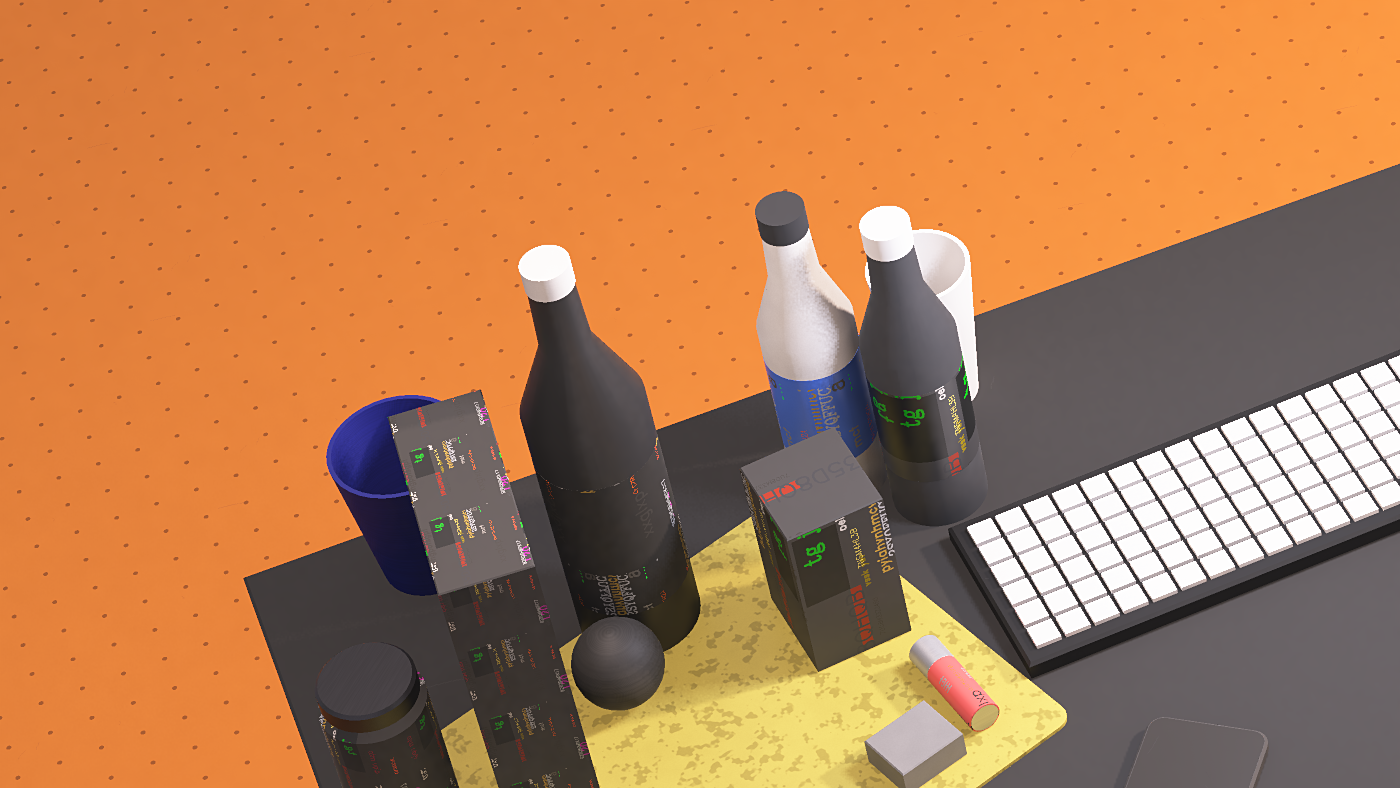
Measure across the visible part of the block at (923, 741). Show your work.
Actual span: about 5.1 cm
Endpoints: (881, 771), (950, 723)
Apparent span = sqrt((950 - 881)^2 + (771 - 723)^2) = 84 px
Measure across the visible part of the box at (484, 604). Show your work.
Actual span: about 5.6 cm
Endpoints: (445, 616), (540, 588)
Apparent span = sqrt((540 - 445)^2 + (616 - 588)^2) = 99 px
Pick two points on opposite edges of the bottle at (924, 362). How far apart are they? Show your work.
Actual span: about 5.9 cm
Endpoints: (866, 375), (962, 355)
Apparent span = sqrt((962 - 866)^2 + (375 - 355)^2) = 98 px
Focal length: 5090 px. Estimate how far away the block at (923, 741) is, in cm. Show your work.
Distance from the camera = focal length * actual span / apparent span = 5090 * 5.1 / 84 = 309.0 cm
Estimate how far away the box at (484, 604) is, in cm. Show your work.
Distance from the camera = focal length * actual span / apparent span = 5090 * 5.6 / 99 = 287.9 cm
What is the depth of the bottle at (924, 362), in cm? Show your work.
Distance from the camera = focal length * actual span / apparent span = 5090 * 5.9 / 98 = 306.4 cm
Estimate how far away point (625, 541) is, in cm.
304.0
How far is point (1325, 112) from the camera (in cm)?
425.2
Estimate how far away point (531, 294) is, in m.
2.930
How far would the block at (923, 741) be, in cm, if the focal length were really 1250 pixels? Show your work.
Distance from the camera = focal length * actual span / apparent span = 1250 * 5.1 / 84 = 75.9 cm
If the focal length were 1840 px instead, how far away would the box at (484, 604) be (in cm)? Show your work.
Distance from the camera = focal length * actual span / apparent span = 1840 * 5.6 / 99 = 104.1 cm
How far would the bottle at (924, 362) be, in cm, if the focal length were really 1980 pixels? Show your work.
Distance from the camera = focal length * actual span / apparent span = 1980 * 5.9 / 98 = 119.2 cm
